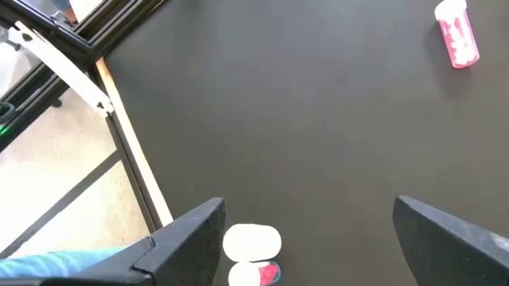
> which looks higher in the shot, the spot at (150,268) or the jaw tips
the jaw tips
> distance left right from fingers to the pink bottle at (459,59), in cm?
14.6 cm to the right
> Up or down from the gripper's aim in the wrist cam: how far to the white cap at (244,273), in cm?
11.5 cm down
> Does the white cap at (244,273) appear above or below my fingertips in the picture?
below
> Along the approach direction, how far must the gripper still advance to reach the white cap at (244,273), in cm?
about 10.3 cm
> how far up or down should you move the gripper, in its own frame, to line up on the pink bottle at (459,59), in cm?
5.1 cm up
